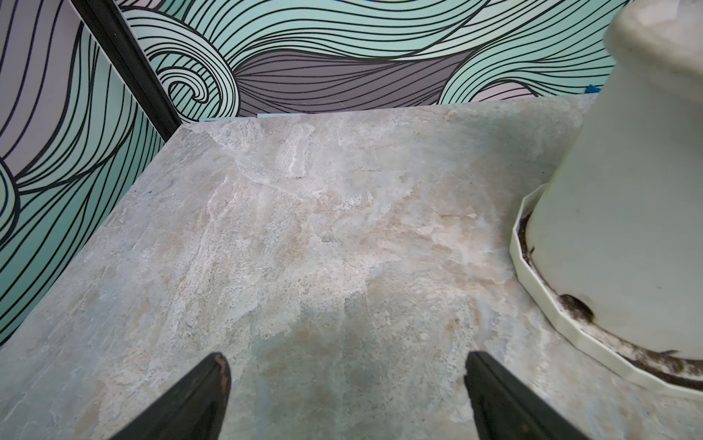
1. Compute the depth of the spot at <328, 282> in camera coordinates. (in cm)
20.1 cm
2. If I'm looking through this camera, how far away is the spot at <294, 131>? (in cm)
35.0 cm
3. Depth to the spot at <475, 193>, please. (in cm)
24.9 cm
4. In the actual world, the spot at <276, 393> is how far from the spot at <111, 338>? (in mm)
138 mm
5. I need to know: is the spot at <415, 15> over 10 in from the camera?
yes
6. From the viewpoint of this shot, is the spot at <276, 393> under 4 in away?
no
